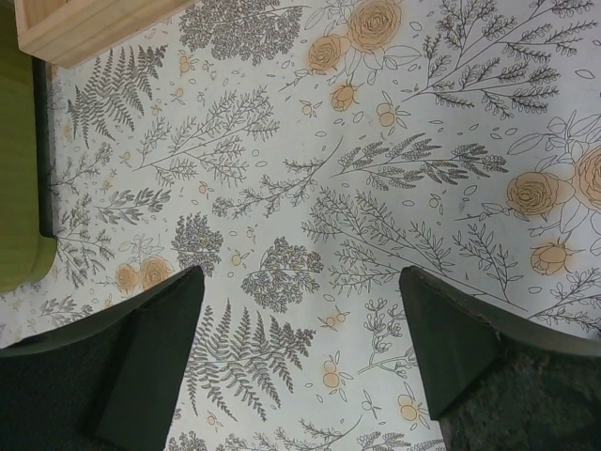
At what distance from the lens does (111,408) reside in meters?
0.08

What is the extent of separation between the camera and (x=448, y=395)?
0.10 meters

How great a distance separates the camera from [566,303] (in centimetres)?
20.9

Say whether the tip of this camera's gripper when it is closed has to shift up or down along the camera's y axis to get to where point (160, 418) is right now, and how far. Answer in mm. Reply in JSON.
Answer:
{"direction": "down", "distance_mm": 37}

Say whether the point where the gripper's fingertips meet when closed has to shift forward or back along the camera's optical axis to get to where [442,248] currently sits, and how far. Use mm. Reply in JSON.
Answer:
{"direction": "forward", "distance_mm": 90}

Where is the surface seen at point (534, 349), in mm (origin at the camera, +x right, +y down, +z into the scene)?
(42, 22, 66)

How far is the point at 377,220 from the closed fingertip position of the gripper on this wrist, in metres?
0.12

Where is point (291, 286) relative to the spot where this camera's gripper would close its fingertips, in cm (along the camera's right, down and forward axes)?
(-0.9, 2.5, 13.8)

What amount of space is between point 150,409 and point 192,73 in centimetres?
31.1

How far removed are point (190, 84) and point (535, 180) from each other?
0.953 ft

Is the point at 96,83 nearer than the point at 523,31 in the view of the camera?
No

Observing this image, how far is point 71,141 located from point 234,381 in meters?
0.32

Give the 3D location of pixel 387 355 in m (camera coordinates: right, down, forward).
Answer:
(0.058, 0.087, 0.254)

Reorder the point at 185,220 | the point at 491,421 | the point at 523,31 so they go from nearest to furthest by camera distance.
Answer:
the point at 491,421
the point at 523,31
the point at 185,220

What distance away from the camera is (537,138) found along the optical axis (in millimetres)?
217

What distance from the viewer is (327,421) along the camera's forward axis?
27.2 cm

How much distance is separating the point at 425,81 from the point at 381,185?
7.5cm

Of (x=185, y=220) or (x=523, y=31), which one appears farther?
(x=185, y=220)

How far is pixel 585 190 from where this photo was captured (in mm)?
207

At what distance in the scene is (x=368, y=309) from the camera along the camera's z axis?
26.0 cm

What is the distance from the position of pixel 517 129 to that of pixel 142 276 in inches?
13.24

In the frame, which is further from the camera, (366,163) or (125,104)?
(125,104)

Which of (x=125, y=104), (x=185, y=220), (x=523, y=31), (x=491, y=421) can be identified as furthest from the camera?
(x=125, y=104)

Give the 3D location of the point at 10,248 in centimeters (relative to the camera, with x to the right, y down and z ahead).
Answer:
(-30.0, 1.9, 37.2)

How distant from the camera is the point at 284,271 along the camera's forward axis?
0.951ft

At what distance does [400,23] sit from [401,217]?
13.5 centimetres

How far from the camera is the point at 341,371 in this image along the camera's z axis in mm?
268
